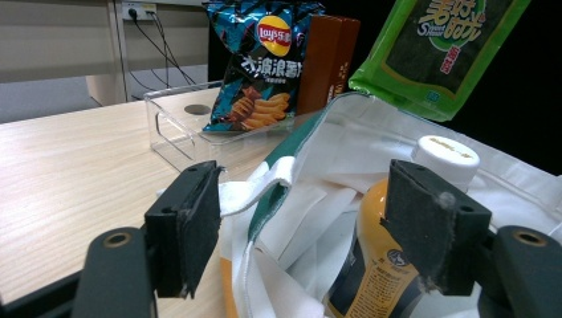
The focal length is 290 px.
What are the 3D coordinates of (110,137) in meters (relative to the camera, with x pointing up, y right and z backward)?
(0.032, -0.244, -0.409)

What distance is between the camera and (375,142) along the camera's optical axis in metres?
0.312

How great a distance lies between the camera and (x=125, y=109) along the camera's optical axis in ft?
1.613

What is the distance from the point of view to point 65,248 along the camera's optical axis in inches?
9.78

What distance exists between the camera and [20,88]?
1.860 meters

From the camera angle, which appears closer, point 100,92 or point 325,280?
point 325,280

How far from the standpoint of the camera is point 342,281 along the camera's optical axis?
198 mm

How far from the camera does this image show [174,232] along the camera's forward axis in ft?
0.223

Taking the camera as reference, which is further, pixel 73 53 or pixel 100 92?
pixel 100 92

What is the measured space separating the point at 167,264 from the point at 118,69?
1716 mm

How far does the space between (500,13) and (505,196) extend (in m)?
0.185

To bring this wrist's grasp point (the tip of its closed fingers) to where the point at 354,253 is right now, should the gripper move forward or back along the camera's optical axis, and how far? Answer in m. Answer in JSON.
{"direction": "forward", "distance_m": 0.072}

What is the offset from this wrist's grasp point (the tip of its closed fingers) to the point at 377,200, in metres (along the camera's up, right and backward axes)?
(-0.016, 0.045, -0.052)

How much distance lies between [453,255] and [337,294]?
157 millimetres

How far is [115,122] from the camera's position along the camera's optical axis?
446 mm

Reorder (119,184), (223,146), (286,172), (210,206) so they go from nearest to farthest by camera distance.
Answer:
(210,206) < (286,172) < (223,146) < (119,184)

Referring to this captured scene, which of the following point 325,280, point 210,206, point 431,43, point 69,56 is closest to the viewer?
point 210,206

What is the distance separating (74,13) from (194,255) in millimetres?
1622

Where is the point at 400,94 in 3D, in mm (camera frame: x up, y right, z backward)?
(52, 96, -230)

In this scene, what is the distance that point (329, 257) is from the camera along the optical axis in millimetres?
281

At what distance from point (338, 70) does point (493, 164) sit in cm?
22.1

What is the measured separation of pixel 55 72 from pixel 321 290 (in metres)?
1.585

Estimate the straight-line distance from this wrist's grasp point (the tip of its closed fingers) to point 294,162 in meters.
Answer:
0.068

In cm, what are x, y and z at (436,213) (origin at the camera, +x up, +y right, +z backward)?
(-1.3, 3.7, -6.9)

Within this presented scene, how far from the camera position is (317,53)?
1.317 feet

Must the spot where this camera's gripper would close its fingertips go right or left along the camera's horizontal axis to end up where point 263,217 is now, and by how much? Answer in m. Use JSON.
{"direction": "left", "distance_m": 0.020}

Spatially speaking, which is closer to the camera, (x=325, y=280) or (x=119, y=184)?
(x=325, y=280)
